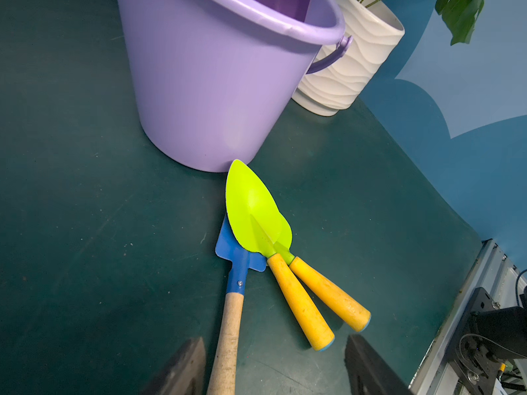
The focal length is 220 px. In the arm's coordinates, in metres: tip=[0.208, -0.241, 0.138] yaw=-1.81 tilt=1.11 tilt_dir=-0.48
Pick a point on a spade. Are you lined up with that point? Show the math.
Spade: at (237, 246)
Going straight down, the gripper lands at: (218, 350)
Error right in the image: about 0.008 m
Error up in the image: about 0.087 m
Image right, in the arm's axes = (cos(yaw), sin(yaw)) = (cos(-1.81), sin(-1.81)) = (-0.237, -0.972)
Image up, in the arm's axes = (-sin(yaw), cos(yaw)) = (0.972, -0.237)
Move = error right * image right + error up * image up = 0.008 * (-0.237, -0.972) + 0.087 * (0.972, -0.237) = (0.083, -0.028) m
Target = tip + move = (0.208, -0.241) + (0.083, -0.028) = (0.291, -0.269) m
Distance to move = sqrt(0.083^2 + (-0.028)^2) = 0.088 m
Lined up (within 0.02 m)? 0.088 >= 0.02, so no
